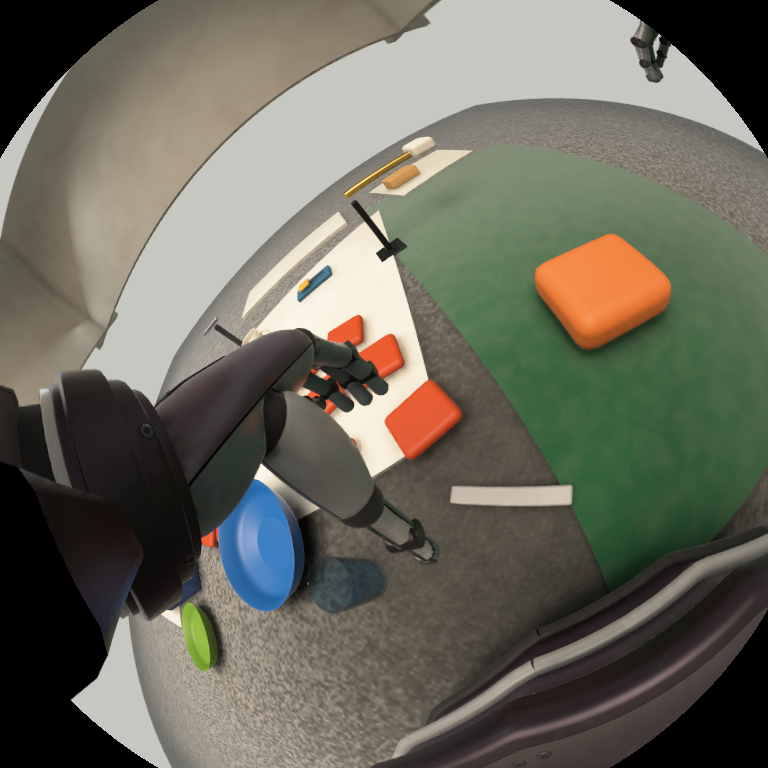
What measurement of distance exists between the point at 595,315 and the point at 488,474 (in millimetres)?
280

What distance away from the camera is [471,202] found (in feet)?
2.38

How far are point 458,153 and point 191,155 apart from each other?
177.5cm

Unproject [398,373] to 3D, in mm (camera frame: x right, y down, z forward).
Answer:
(29, -21, 542)

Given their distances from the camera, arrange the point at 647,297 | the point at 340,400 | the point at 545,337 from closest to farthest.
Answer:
the point at 340,400
the point at 647,297
the point at 545,337

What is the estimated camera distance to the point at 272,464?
0.259 feet

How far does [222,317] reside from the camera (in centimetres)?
202.2

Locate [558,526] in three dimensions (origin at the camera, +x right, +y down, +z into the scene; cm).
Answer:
(23.1, 18.9, 26.8)

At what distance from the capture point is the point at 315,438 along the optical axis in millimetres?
82

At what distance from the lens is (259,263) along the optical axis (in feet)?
7.33

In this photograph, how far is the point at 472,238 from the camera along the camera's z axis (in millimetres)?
629

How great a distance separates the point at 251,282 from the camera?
1960 millimetres

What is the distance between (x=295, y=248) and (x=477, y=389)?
64.34 inches

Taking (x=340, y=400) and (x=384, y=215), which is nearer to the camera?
(x=340, y=400)

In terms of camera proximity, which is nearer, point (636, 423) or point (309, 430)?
point (309, 430)

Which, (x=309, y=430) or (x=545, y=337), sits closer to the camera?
(x=309, y=430)

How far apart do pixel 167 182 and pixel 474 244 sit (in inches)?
84.75

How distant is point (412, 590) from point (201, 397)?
42.3 centimetres

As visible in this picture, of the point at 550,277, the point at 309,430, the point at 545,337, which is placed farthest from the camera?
the point at 545,337

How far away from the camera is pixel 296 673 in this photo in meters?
0.31

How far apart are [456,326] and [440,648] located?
57.6 centimetres

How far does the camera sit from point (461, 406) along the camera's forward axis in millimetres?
441

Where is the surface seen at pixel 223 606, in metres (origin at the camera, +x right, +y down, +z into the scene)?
(-0.480, 0.665, 0.502)
